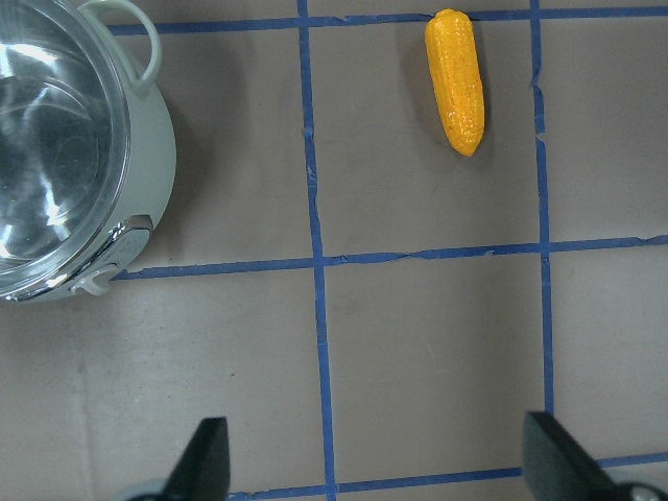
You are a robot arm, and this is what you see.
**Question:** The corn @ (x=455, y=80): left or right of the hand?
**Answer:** right

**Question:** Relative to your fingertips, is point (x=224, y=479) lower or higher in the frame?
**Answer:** lower

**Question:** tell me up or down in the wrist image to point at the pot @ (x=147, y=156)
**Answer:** up

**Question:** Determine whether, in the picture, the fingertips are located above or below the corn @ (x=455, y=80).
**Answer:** below

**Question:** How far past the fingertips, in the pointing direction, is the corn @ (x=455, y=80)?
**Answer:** around 12.1 inches

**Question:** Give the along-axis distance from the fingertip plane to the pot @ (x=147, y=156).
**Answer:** around 8.9 inches

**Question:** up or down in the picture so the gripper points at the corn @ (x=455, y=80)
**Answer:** up

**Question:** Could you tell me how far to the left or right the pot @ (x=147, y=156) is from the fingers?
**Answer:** left by 6.3 inches

